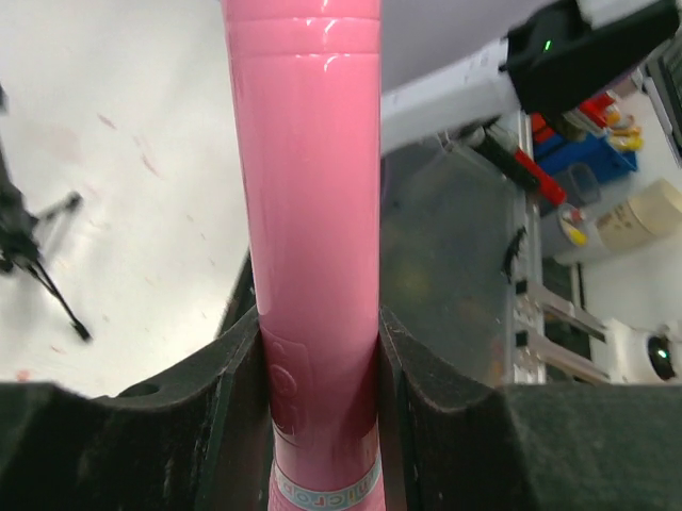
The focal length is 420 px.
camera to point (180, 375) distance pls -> 3.3 in
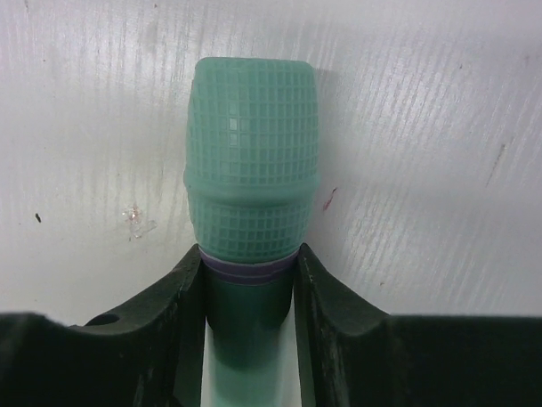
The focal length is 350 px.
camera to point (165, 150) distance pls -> 5.6 in
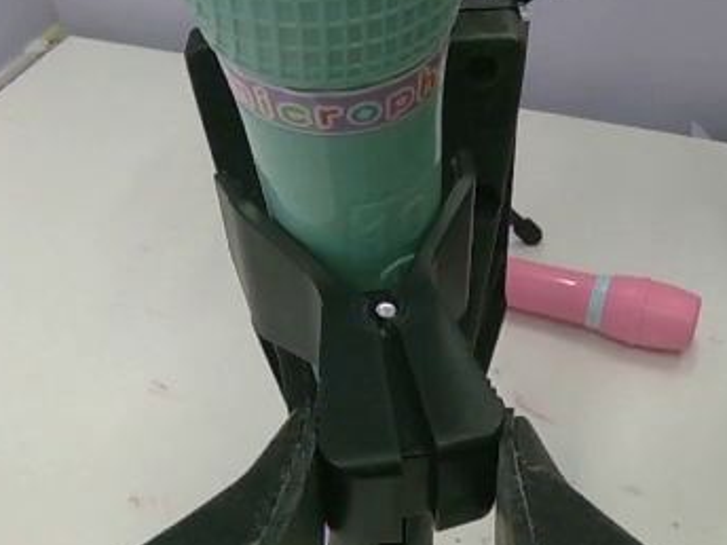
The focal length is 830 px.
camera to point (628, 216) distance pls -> 25.4 in
